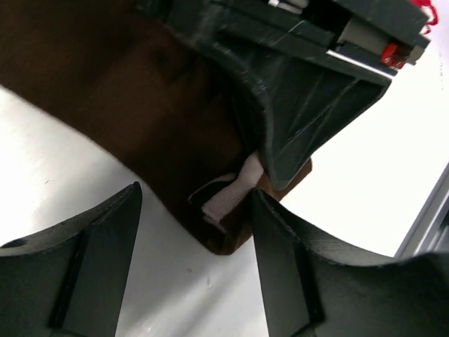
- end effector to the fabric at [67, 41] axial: 5.1 cm
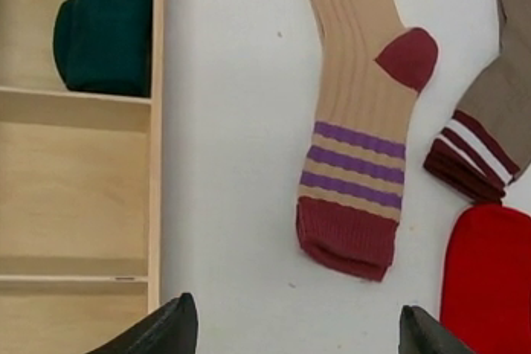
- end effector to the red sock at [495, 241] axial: 22.2 cm
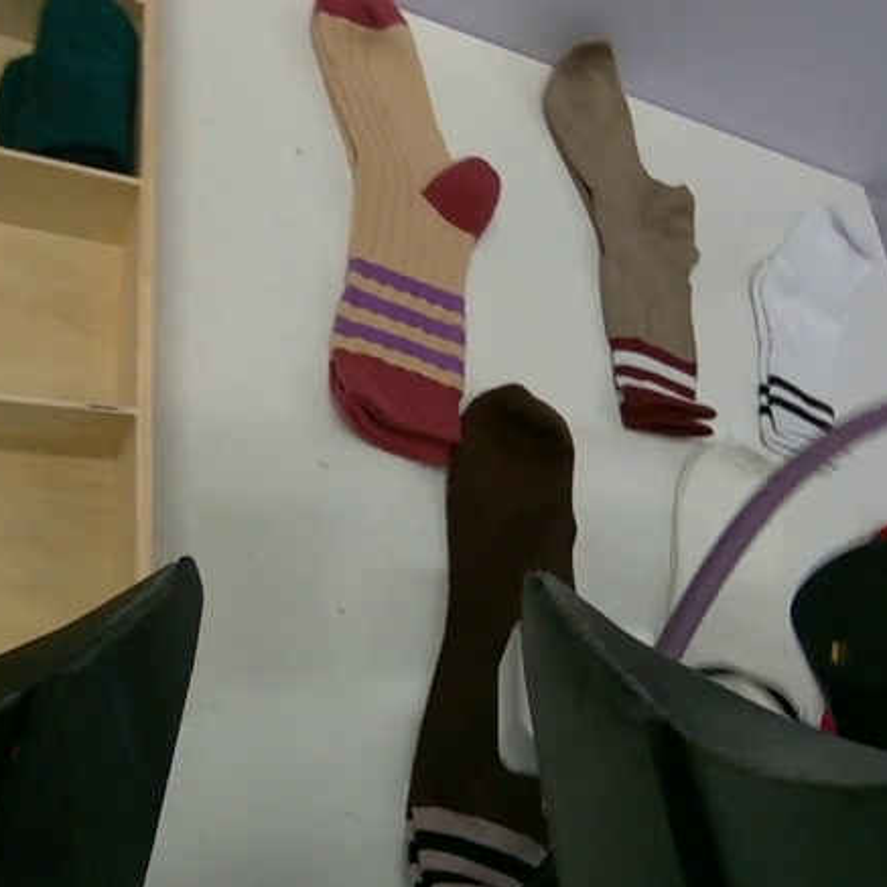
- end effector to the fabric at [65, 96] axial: 27.0 cm
